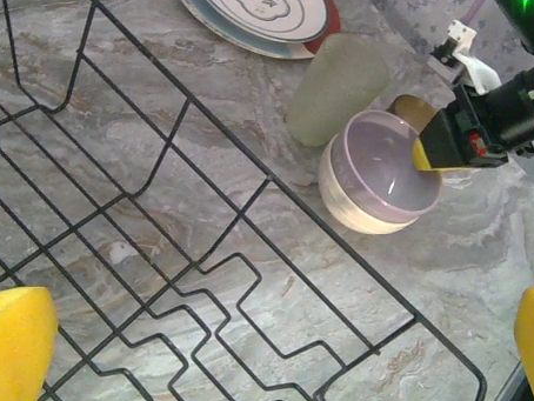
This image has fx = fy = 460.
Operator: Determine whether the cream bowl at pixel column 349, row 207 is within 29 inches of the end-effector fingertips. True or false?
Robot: True
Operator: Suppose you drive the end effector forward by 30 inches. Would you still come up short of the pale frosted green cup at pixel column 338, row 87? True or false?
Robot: False
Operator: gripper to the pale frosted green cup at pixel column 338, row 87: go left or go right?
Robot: Right
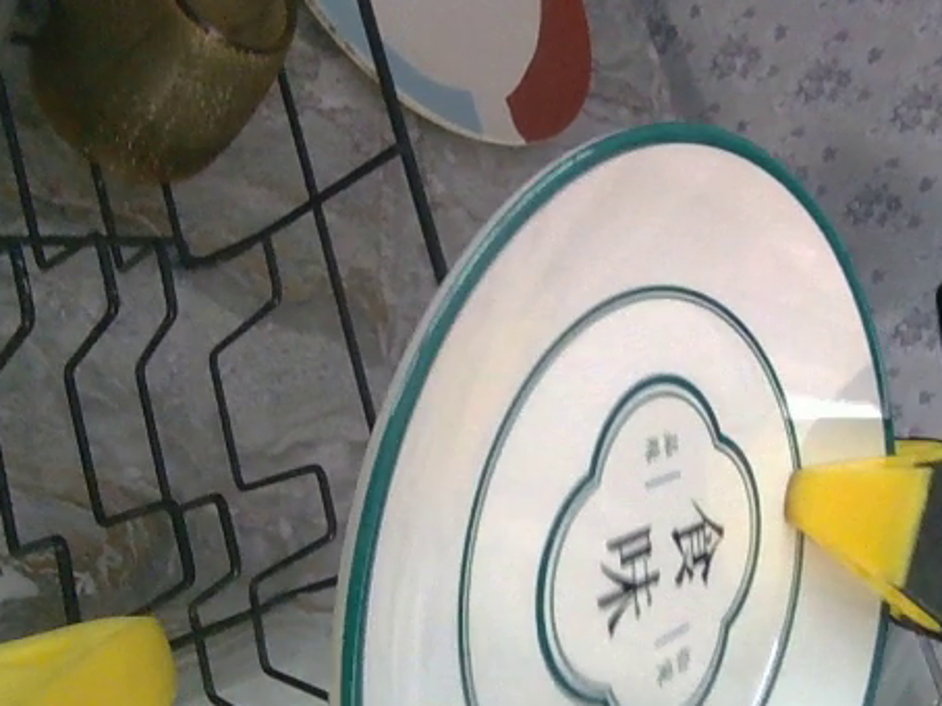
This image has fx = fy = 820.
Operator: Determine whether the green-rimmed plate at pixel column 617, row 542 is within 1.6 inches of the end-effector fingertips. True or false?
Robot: False
